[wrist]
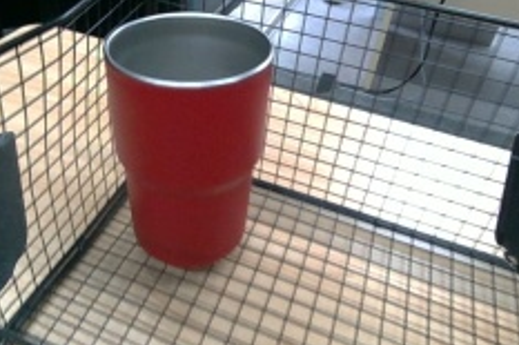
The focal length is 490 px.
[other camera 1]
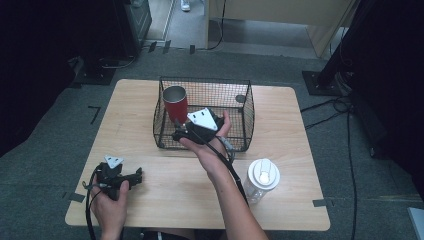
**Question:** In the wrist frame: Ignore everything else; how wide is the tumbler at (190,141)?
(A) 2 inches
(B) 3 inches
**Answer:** (B) 3 inches

